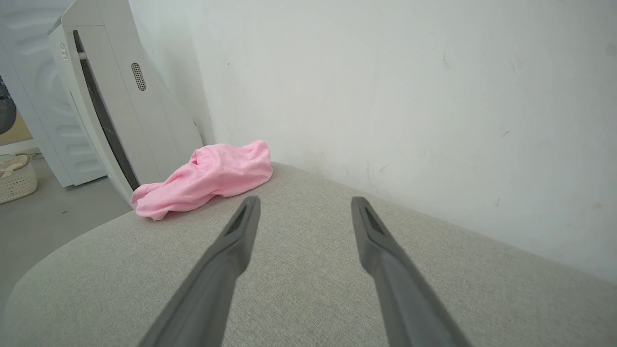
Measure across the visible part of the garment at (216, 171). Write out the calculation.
True size ~ 29.4 cm
Edge pixels: (131, 200), (269, 154)
Size in pixels = sqrt((269 - 131)**2 + (200 - 154)**2) = 145 px
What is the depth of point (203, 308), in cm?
6.0
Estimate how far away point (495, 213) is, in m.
0.438
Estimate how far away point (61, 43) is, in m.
0.645
